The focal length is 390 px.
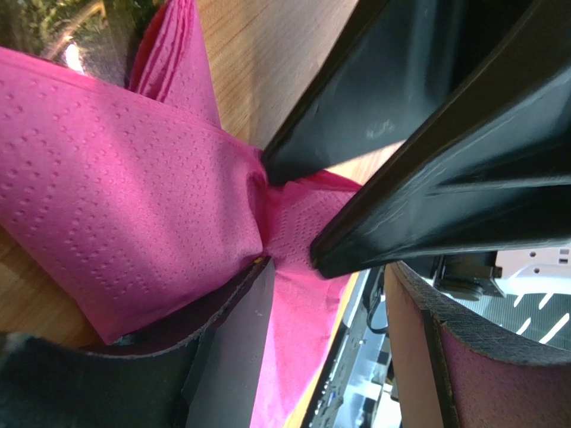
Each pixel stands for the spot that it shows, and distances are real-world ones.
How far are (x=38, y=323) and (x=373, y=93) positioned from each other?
10.8cm

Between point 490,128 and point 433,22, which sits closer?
point 490,128

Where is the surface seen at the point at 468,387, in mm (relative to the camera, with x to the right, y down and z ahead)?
(29, 27, 57)

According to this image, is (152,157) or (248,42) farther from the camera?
(248,42)

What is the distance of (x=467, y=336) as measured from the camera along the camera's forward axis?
0.237 ft

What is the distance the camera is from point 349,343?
41.8 cm

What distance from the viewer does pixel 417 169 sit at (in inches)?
3.36

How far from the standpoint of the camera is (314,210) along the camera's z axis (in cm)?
12.9

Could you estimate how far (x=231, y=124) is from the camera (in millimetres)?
115

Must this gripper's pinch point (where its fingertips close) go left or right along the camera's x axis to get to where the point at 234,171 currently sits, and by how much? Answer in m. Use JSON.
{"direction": "left", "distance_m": 0.030}

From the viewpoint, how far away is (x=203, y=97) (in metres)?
0.096

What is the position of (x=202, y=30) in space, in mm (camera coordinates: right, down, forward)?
(-19, -43, 93)

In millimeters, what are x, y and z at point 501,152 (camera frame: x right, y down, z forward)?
(54, -16, 91)

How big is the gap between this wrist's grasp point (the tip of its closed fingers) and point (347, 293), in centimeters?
22.3

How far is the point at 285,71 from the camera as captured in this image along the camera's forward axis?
13.7 centimetres

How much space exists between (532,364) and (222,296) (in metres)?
0.077

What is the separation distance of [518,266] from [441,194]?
0.362 meters

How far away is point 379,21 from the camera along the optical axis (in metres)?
0.110

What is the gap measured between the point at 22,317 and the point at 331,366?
0.338m

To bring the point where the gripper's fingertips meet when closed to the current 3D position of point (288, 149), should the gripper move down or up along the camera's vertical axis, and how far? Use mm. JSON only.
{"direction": "up", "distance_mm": 41}

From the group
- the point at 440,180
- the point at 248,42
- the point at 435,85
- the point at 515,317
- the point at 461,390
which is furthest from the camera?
the point at 515,317

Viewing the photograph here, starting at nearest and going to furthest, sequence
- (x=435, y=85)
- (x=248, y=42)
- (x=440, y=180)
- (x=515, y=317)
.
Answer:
(x=440, y=180) < (x=248, y=42) < (x=435, y=85) < (x=515, y=317)

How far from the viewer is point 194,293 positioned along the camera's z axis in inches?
4.02

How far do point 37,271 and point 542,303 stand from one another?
201.19 inches

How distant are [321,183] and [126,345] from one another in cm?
8.3

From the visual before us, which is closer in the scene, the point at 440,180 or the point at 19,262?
the point at 19,262

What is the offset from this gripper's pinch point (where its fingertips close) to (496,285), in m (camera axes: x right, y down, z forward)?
(0.219, 0.059, 0.257)
